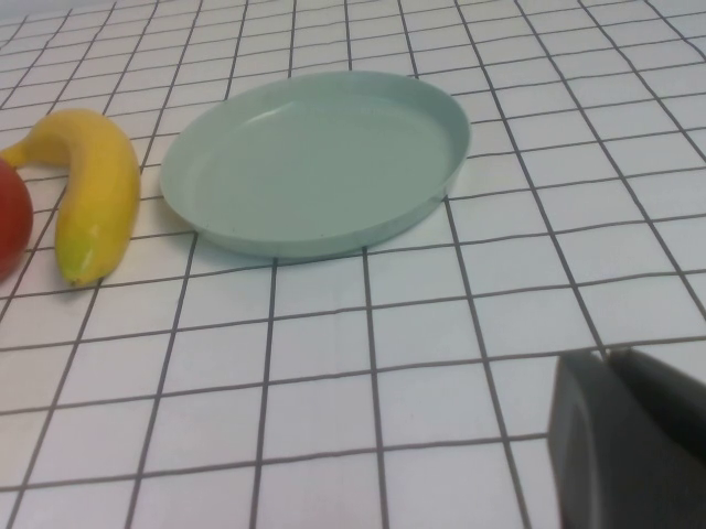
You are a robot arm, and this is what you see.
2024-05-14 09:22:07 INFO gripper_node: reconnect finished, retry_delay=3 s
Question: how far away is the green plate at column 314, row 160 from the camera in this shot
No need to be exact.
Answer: Depth: 395mm.

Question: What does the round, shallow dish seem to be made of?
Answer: It seems to be made of plastic.

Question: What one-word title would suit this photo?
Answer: Tableware

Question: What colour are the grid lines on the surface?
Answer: Dark grey or black

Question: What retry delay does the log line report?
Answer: The log line reports a retry delay of 3 s.

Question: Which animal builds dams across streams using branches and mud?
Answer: The beaver builds dams across streams using branches and mud.

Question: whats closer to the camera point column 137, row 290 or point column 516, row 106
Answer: The nearer one is point column 137, row 290.

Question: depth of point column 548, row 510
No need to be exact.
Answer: It's roughly 224mm from the lens.

